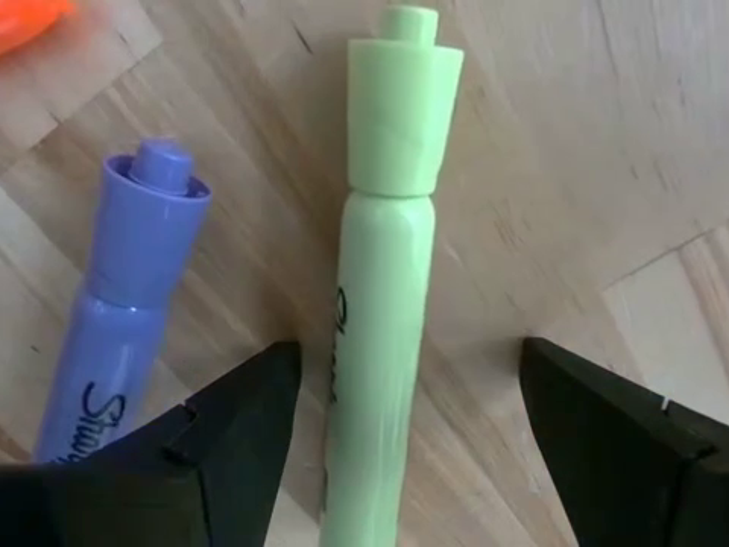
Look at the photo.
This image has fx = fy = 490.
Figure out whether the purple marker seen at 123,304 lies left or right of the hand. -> Left.
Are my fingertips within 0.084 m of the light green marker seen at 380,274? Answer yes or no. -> Yes.
